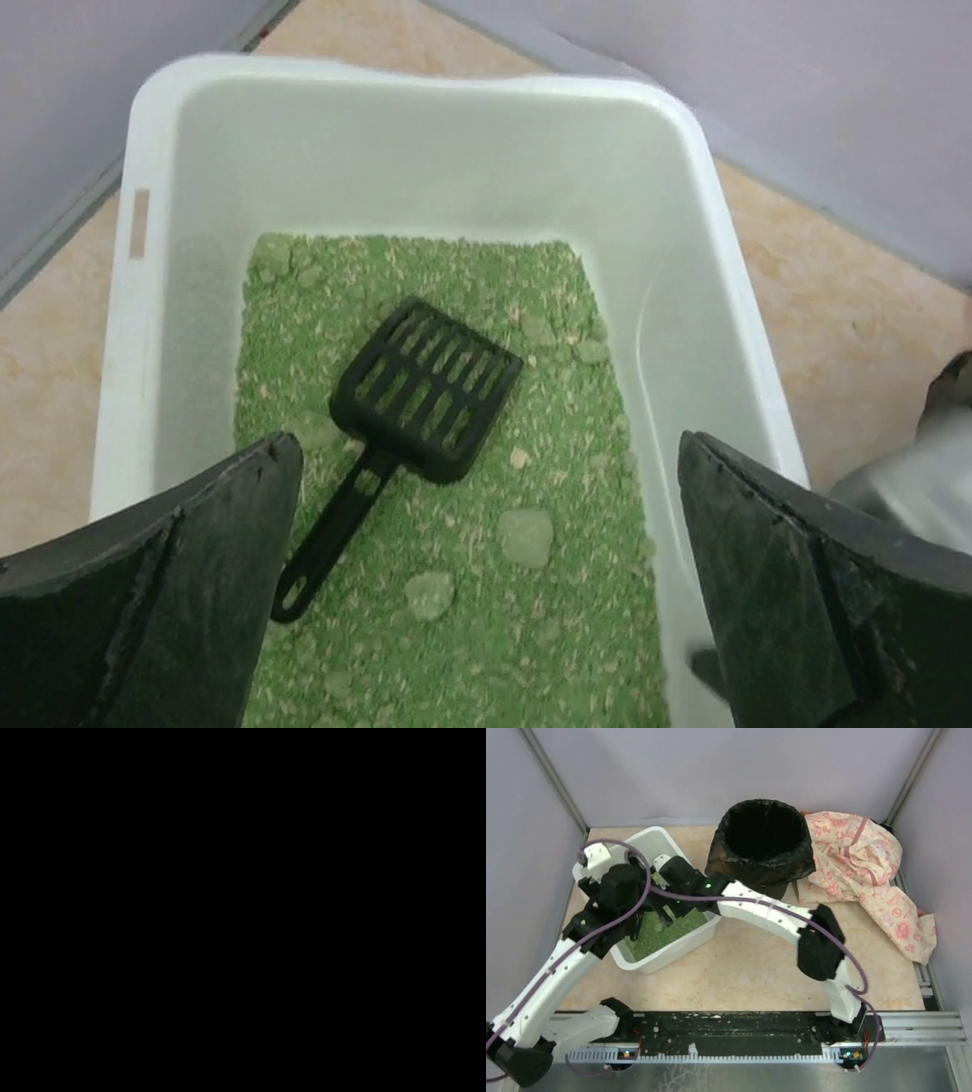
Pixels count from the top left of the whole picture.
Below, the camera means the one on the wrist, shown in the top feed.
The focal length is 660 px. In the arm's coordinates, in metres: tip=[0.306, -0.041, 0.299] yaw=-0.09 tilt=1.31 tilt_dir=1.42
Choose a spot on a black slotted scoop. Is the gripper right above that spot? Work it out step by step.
Black slotted scoop: at (418, 401)
Going straight down, the gripper lands at: (389, 582)
Error right in the picture ≈ 0.008 m
Error up in the picture ≈ 0.106 m
Picture right, in the arm's axes = (cos(yaw), sin(yaw)) = (cos(-0.09), sin(-0.09)) = (0.996, -0.090)
Picture up, in the arm's axes = (-sin(yaw), cos(yaw)) = (0.090, 0.996)
Move = error right × picture right + error up × picture up = 0.008 × (0.996, -0.090) + 0.106 × (0.090, 0.996) = (0.018, 0.105) m
Target = tip + move = (0.306, -0.041) + (0.018, 0.105) = (0.324, 0.064) m
Distance to move = √(0.018² + 0.105²) = 0.107 m
Lined up (within 0.02 m)? 0.107 ≥ 0.02, so no
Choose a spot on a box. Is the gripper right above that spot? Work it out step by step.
Box: at (441, 91)
Going straight down, the gripper lands at: (389, 582)
Error right in the picture ≈ 0.000 m
Error up in the picture ≈ 0.254 m
Picture right, in the arm's axes = (cos(yaw), sin(yaw)) = (cos(-0.09), sin(-0.09)) = (0.996, -0.090)
Picture up, in the arm's axes = (-sin(yaw), cos(yaw)) = (0.090, 0.996)
Move = error right × picture right + error up × picture up = 0.000 × (0.996, -0.090) + 0.254 × (0.090, 0.996) = (0.023, 0.253) m
Target = tip + move = (0.306, -0.041) + (0.023, 0.253) = (0.329, 0.212) m
Distance to move = √(0.023² + 0.253²) = 0.254 m
Lined up (within 0.02 m)? 0.254 ≥ 0.02, so no
